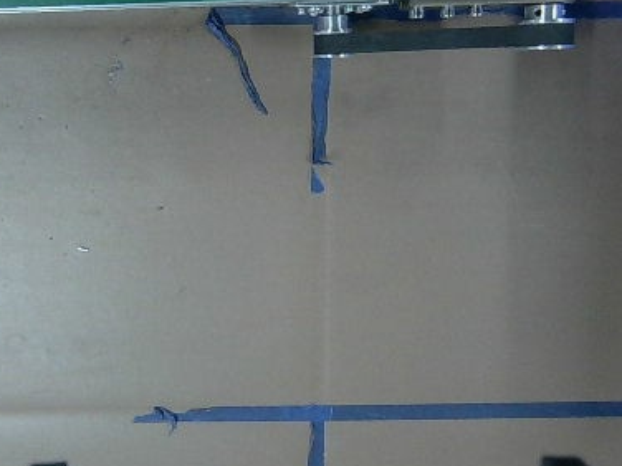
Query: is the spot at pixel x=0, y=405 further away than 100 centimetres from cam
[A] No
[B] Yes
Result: A
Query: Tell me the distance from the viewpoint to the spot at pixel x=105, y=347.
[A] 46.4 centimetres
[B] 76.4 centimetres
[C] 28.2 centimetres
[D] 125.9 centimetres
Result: A
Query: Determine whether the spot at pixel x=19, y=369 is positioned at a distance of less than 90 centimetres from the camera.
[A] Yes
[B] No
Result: A
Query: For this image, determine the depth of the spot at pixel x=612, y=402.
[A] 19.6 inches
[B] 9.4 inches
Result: A
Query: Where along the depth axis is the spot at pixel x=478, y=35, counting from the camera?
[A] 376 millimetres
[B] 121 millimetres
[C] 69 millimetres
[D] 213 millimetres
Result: A
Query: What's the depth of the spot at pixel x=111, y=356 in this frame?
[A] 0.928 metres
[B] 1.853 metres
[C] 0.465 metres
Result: C
